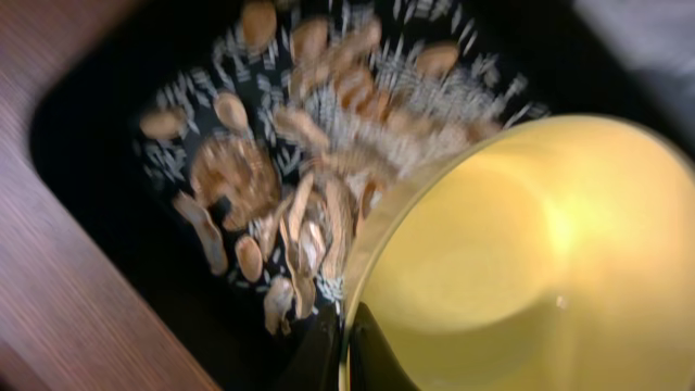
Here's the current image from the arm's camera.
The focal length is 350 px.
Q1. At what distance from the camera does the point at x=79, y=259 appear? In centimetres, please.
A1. 17.6 centimetres.

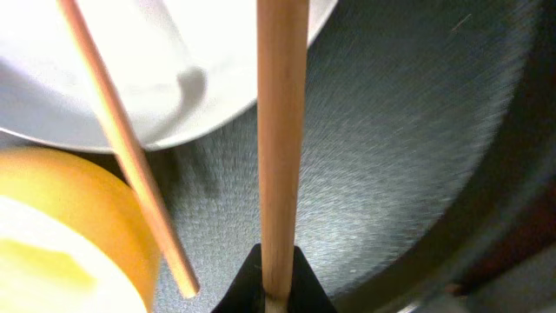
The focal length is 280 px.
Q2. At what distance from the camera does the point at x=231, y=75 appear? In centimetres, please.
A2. 10.7 centimetres.

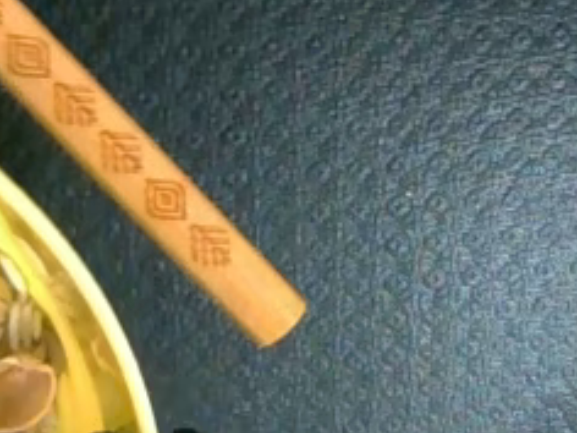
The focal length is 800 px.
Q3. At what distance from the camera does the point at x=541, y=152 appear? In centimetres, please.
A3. 14.1 centimetres.

